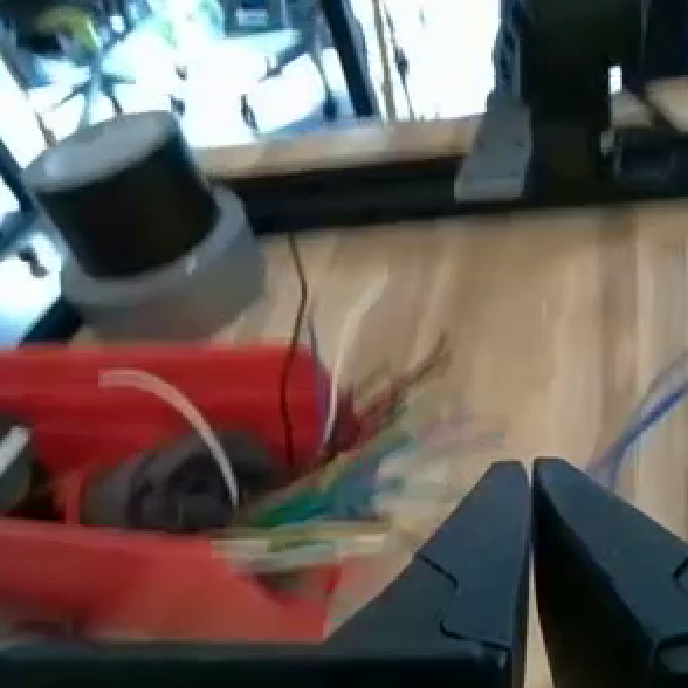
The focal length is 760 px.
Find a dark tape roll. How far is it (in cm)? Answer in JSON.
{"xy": [115, 181], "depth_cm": 46.4}
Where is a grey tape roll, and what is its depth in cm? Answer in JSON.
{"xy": [179, 303], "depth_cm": 50.0}
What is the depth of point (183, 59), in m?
3.110
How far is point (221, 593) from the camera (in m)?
0.284
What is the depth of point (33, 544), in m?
0.287
